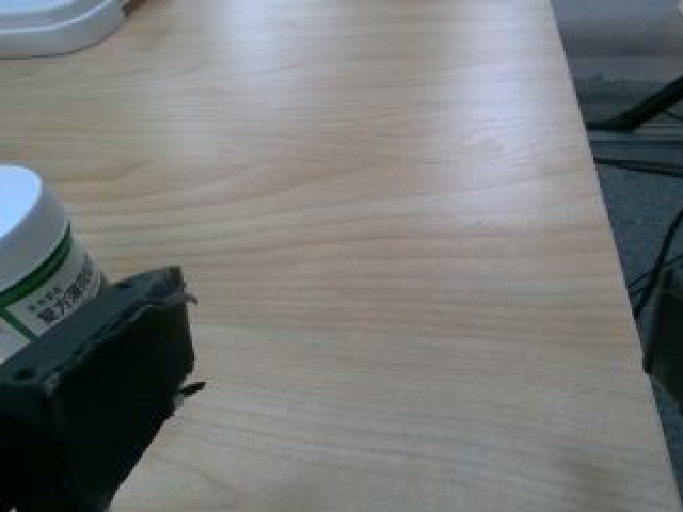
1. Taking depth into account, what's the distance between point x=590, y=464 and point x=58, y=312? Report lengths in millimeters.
139
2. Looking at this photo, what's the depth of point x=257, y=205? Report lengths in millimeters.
188
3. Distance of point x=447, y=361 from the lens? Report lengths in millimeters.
128
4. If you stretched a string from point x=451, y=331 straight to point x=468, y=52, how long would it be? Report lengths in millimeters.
187
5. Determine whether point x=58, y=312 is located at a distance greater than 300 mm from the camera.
no
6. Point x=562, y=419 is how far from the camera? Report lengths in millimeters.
111
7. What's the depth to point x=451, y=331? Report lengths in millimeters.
134
